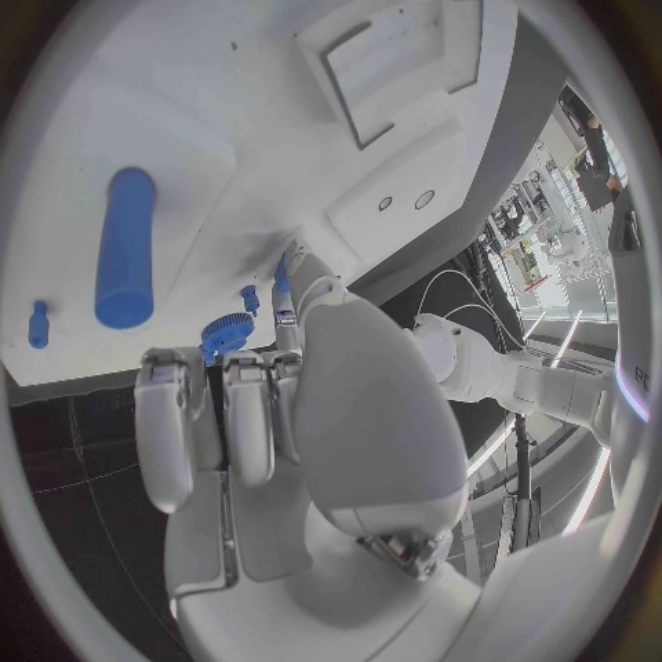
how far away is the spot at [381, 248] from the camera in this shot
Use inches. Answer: 8.0 in.
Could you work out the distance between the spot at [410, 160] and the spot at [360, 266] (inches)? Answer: Somewhere around 5.5 in.
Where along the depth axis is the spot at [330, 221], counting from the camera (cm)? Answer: Depth: 13.4 cm.
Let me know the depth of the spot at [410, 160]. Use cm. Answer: About 9.8 cm from the camera.
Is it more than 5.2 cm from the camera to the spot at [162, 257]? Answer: Yes
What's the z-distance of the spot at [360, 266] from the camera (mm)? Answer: Close to 236 mm.
